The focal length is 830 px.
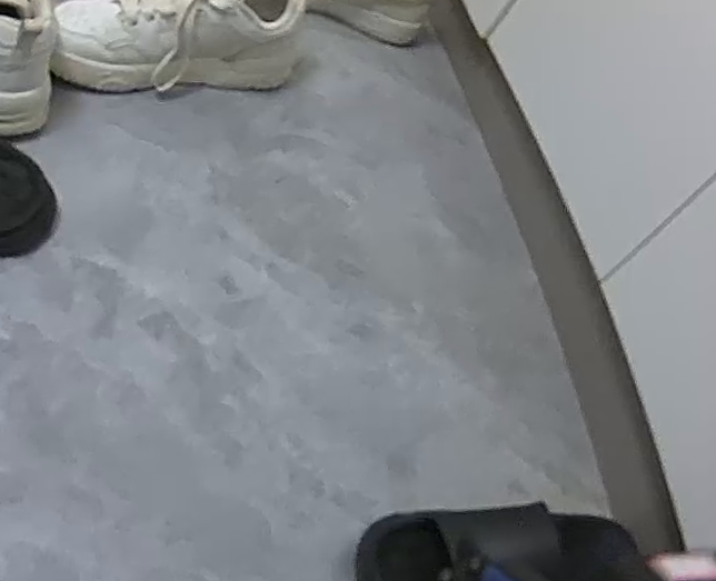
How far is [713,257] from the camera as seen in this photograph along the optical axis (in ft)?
2.164

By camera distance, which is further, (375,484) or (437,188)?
(437,188)

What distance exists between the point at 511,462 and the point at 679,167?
30.6 cm

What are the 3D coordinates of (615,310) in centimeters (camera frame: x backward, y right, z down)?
(-76.1, 24.6, 1.5)

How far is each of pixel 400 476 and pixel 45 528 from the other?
0.290 m

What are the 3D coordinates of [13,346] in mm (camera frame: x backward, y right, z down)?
(-566, -250, 38)

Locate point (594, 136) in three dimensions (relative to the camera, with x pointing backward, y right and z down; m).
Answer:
(-0.801, 0.240, -0.157)

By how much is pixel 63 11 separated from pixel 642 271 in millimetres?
585

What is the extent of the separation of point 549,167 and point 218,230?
0.378 metres

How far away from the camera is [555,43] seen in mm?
854

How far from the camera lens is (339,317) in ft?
2.384

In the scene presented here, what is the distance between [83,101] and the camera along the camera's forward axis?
73.5 centimetres

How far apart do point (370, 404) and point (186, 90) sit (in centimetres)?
36.8

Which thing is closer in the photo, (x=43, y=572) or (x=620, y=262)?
(x=43, y=572)

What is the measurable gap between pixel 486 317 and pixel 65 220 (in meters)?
0.412

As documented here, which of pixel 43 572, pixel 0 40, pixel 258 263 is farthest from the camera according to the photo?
pixel 258 263

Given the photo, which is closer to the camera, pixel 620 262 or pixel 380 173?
pixel 620 262

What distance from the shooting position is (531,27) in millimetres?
891

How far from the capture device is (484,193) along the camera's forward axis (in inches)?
36.76

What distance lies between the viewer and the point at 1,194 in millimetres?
602

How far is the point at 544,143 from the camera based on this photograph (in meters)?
0.869

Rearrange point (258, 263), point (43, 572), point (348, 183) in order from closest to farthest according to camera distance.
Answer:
point (43, 572)
point (258, 263)
point (348, 183)

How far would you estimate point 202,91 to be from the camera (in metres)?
0.814
